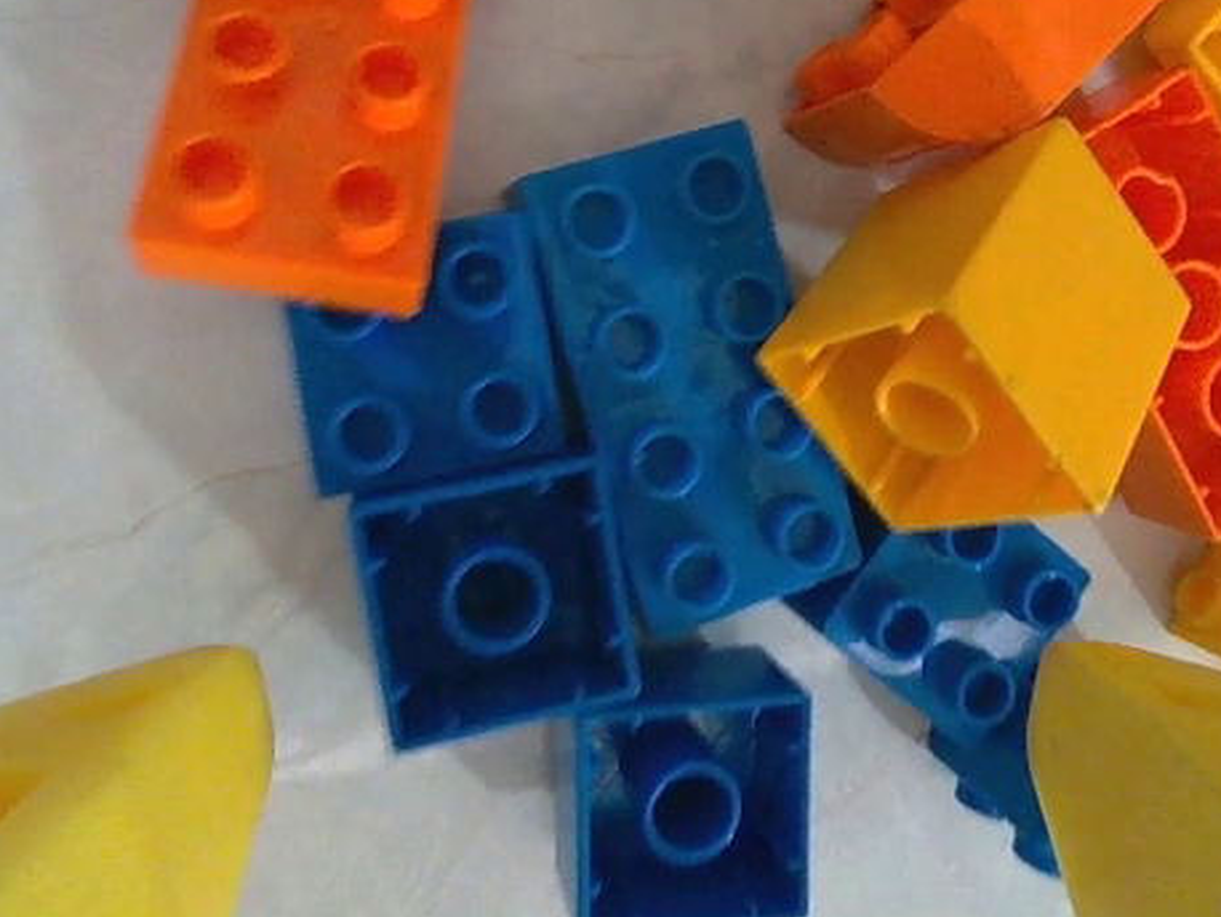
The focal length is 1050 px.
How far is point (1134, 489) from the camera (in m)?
0.165
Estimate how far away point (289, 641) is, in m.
0.146
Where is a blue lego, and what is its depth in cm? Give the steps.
Location: (446, 393)
Endpoints: (297, 380), (548, 330)
Apparent size = √((548 - 297)² + (380 - 330)²) = 256 px
Actual size ≈ 3.1 cm
Distance from the camera = focal length · actual size / apparent size = 1050 · 3.1 / 256 = 12.7 cm
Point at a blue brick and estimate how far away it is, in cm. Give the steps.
Location: (659, 254)
Endpoints: (628, 150), (754, 600)
Apparent size = √((754 - 628)² + (600 - 150)²) = 467 px
Actual size ≈ 6.2 cm
Distance from the camera = focal length · actual size / apparent size = 1050 · 6.2 / 467 = 13.9 cm
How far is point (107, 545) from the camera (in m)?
0.140
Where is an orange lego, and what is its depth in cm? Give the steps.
Location: (297, 161)
Endpoints: (187, 31), (454, 82)
Apparent size = √((454 - 187)² + (82 - 31)²) = 272 px
Actual size ≈ 3.0 cm
Distance from the camera = focal length · actual size / apparent size = 1050 · 3.0 / 272 = 11.6 cm
